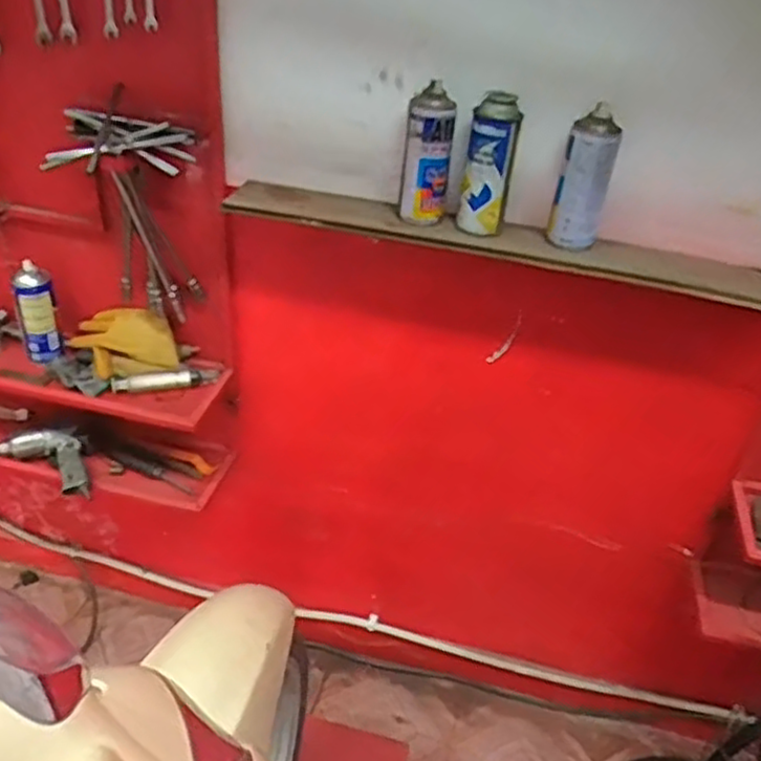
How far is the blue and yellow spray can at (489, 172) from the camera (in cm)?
99.6
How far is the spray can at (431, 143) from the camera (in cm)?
101.1
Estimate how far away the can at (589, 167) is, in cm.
99.1
